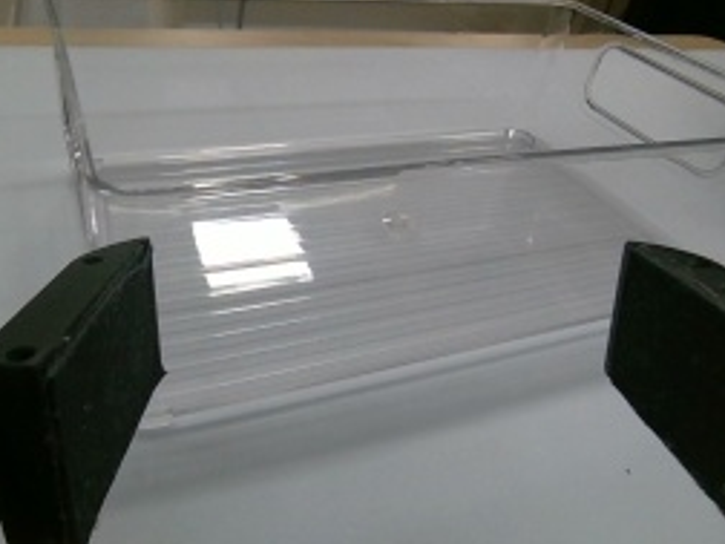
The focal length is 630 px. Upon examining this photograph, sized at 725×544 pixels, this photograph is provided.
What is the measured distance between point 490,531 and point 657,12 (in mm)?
1672

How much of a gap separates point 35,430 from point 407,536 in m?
0.129

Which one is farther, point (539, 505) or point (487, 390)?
point (487, 390)

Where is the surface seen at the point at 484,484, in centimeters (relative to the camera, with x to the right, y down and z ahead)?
(3.6, 6.3, 18.7)

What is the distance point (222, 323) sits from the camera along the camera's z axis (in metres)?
0.218

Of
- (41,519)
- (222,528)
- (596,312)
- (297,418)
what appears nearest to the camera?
(41,519)

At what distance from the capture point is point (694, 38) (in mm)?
732

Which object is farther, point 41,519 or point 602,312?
point 602,312

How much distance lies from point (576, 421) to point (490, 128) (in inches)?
8.39

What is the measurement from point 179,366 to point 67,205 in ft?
0.353

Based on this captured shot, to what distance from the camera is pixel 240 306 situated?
0.743 feet

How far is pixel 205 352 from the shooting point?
0.207 meters

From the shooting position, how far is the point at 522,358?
0.757 feet

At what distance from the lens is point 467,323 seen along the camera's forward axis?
239mm

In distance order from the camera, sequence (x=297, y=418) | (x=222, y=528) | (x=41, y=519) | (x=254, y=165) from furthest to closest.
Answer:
(x=254, y=165), (x=297, y=418), (x=222, y=528), (x=41, y=519)

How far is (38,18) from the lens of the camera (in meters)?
2.264

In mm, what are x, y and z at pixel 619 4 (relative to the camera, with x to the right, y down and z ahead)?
(731, -764, 1819)

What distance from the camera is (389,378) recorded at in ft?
0.697

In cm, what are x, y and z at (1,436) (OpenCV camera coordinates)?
(-3.8, 1.7, 6.4)

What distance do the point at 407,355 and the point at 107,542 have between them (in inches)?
4.39

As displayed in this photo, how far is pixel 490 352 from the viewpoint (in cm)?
23.1

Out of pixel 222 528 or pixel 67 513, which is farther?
pixel 222 528
